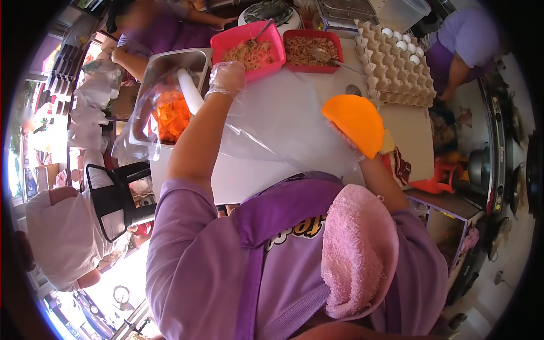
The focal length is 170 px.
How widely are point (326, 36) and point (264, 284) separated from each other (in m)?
0.703

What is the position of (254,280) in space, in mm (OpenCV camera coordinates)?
(-22, 109, 153)

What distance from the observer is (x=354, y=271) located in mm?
93

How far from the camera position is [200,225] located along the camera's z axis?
0.726 ft

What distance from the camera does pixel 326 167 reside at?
501 mm

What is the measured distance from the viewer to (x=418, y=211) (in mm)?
1061

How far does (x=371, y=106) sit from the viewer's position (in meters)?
0.364

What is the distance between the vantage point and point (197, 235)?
0.205m

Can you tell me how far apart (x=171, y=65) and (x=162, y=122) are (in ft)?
0.880

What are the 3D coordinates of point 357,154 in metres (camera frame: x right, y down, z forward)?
(0.214, -0.051, 0.418)

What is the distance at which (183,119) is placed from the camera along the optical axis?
1.410 feet

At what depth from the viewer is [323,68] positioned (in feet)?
1.588

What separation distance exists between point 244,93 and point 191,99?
0.182 meters

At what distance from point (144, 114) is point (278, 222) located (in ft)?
1.660

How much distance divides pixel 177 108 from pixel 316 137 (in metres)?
0.428

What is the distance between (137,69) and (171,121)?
40.5 centimetres

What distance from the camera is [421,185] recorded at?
2.833 ft

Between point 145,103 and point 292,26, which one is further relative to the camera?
point 292,26

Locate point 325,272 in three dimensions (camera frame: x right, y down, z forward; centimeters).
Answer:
(3.9, 7.6, 11.6)
